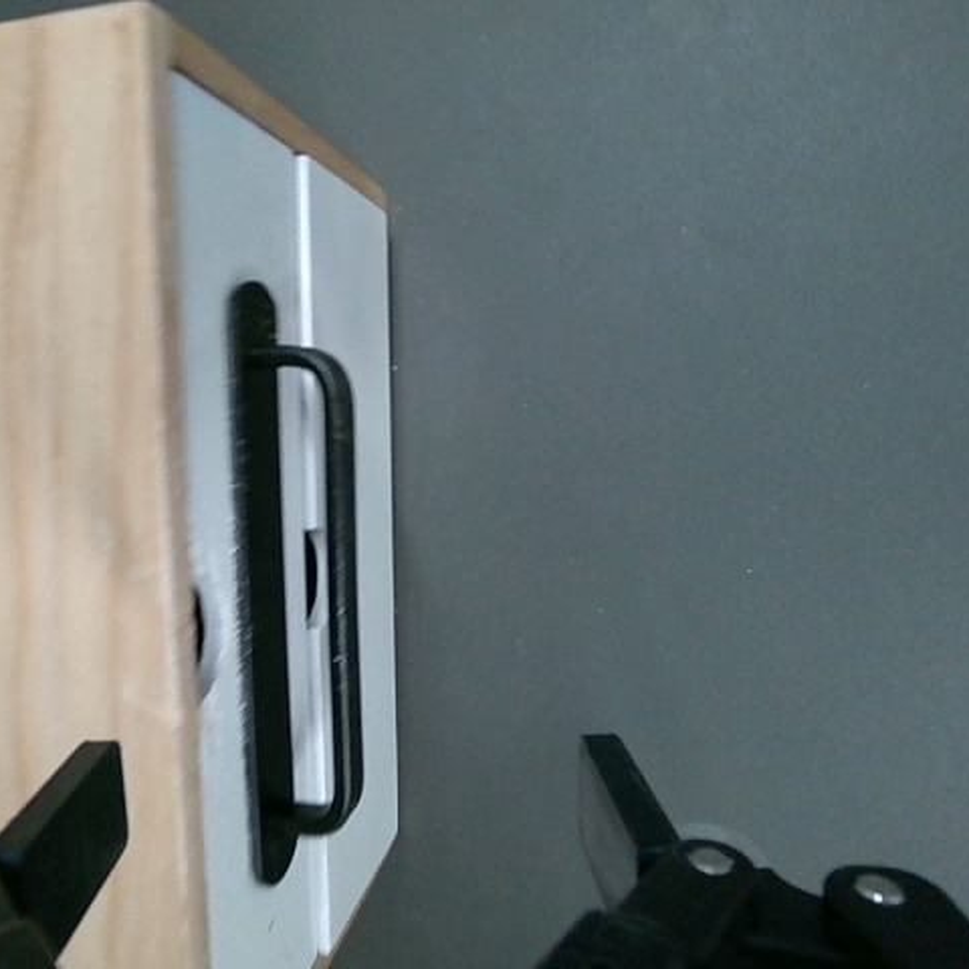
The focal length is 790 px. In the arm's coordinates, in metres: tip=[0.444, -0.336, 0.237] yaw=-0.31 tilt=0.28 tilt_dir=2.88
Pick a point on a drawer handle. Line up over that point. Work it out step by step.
Drawer handle: at (287, 818)
Going straight down, the gripper lands at: (517, 565)
Offset right in the picture ≈ -0.058 m
Offset up in the picture ≈ -0.061 m
Picture right, in the arm's axes = (cos(yaw), sin(yaw)) = (cos(-0.31), sin(-0.31)) = (0.952, -0.305)
Picture up, in the arm's axes = (-sin(yaw), cos(yaw)) = (0.305, 0.952)
Move = offset right · picture right + offset up · picture up = -0.058 · (0.952, -0.305) + (-0.061) · (0.305, 0.952) = (-0.074, -0.040) m
Goal = tip + move = (0.444, -0.336) + (-0.074, -0.040) = (0.370, -0.376) m
Length of the move = √((-0.074)² + (-0.040)²) = 0.084 m
Lined up before moving (within 0.02 m)? 0.084 ≥ 0.02, so no
